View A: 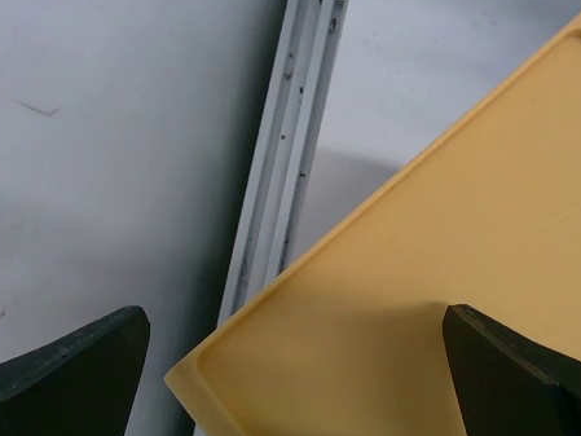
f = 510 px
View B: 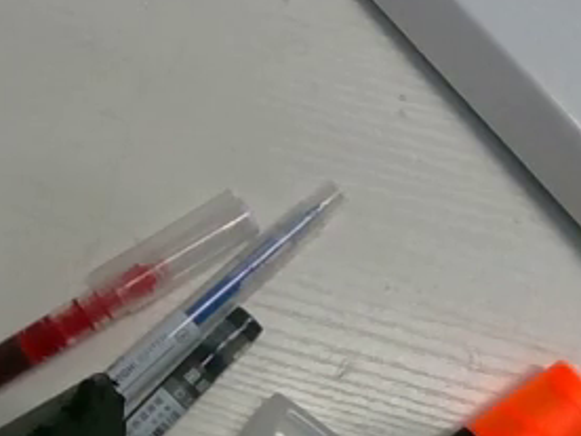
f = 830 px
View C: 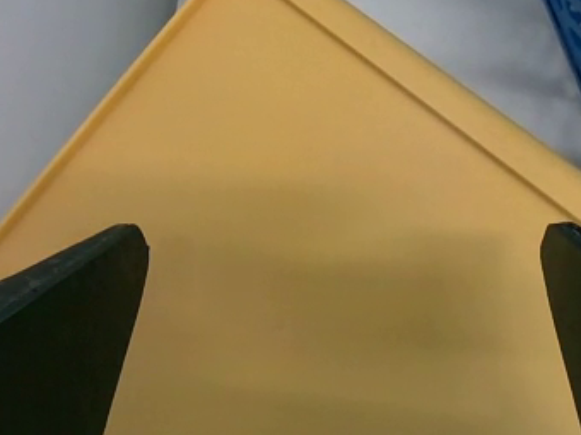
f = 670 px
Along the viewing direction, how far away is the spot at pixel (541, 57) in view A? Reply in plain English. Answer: I'd say 155 millimetres.
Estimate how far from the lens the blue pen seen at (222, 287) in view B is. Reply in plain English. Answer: Somewhere near 214 millimetres.
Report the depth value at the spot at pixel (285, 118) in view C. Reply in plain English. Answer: Roughly 205 millimetres.
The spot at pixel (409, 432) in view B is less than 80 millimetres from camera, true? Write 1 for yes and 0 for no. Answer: 0
